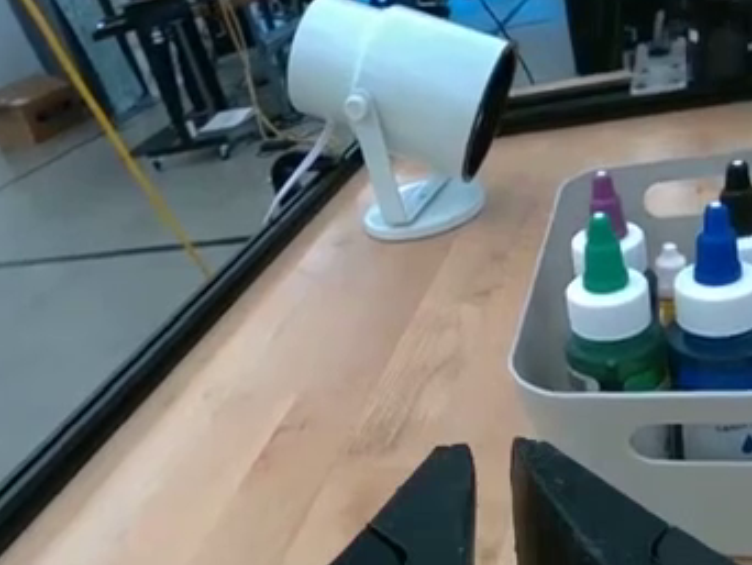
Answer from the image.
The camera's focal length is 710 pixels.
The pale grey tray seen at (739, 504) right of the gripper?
Yes
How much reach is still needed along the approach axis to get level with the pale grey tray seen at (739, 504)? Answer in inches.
It's 4.3 inches.
